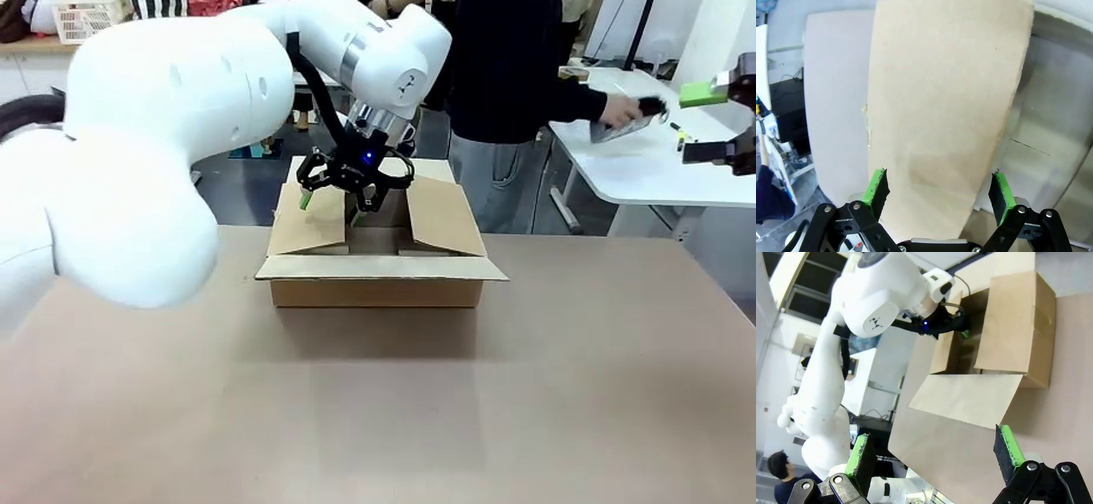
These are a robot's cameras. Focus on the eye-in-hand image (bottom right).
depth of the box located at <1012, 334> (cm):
44.4
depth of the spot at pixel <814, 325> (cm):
477.1
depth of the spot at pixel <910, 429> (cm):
90.0
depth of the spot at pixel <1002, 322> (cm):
47.2
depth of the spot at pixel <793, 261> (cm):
416.1
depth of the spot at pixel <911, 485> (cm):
90.4
